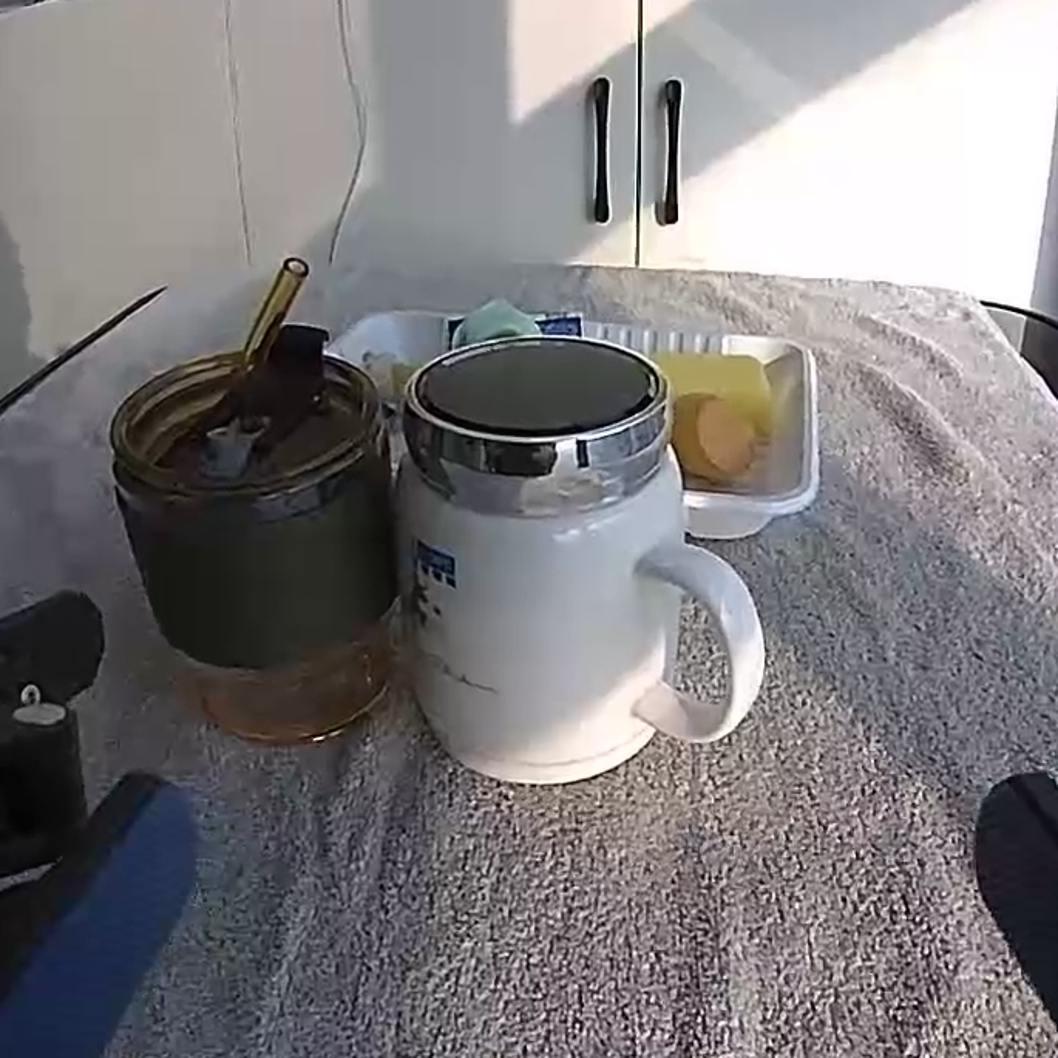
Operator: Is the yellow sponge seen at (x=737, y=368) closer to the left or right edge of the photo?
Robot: Right.
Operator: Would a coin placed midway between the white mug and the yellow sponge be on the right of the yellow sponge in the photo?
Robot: No.
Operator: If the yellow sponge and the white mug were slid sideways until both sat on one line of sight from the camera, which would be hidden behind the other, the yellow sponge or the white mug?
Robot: The yellow sponge.
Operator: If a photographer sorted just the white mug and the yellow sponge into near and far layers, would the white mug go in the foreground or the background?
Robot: The foreground.
